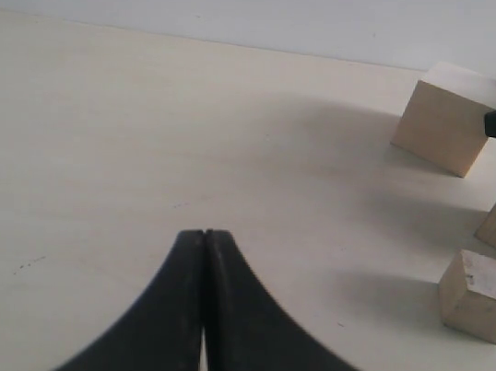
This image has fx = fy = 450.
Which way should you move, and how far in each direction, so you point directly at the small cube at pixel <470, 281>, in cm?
17.4 cm to the right, 11.9 cm down

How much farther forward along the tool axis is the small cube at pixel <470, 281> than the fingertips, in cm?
15.0 cm

